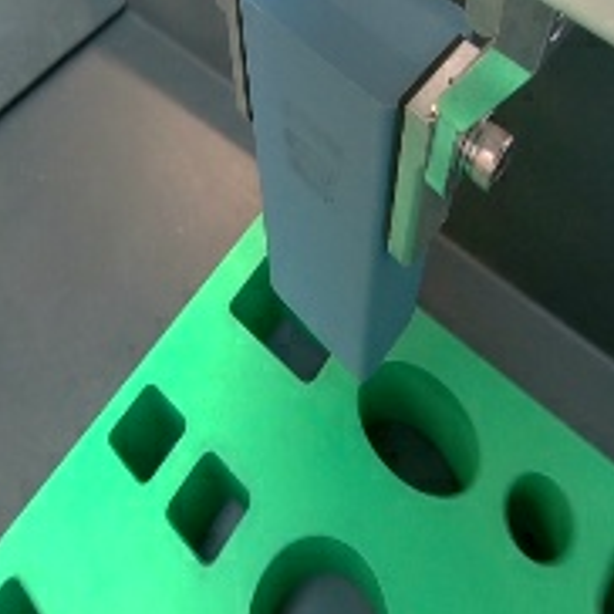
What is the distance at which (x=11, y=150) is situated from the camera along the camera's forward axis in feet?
1.26

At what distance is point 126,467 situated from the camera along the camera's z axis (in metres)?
0.23

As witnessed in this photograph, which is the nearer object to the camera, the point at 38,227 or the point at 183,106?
the point at 38,227

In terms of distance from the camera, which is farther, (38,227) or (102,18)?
(102,18)

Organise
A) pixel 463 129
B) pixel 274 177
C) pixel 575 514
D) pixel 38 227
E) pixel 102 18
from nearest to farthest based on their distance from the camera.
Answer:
pixel 463 129, pixel 274 177, pixel 575 514, pixel 38 227, pixel 102 18

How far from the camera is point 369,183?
12.4 cm

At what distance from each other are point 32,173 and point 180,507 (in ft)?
0.80

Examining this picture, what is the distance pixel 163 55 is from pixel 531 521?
1.176 feet

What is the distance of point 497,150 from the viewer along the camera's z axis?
0.339ft

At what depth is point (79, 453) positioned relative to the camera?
232 millimetres

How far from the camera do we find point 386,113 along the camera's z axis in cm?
10.8

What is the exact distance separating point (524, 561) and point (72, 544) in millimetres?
177

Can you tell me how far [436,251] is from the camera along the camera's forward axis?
320 mm

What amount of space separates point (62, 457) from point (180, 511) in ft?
0.31

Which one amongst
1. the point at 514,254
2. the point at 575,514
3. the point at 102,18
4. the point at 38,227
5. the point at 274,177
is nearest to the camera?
the point at 274,177

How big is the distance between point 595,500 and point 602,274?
0.10 m

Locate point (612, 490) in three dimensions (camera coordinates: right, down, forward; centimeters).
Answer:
(12.0, 5.4, 20.9)

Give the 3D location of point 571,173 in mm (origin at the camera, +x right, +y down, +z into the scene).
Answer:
(129, -49, 252)

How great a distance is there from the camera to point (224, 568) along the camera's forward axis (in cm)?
20.8

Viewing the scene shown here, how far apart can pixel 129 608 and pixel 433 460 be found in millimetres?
148

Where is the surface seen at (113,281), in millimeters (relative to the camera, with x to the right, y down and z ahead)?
(-121, -12, 329)

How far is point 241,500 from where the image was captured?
248 mm

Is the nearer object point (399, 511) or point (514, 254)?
point (399, 511)
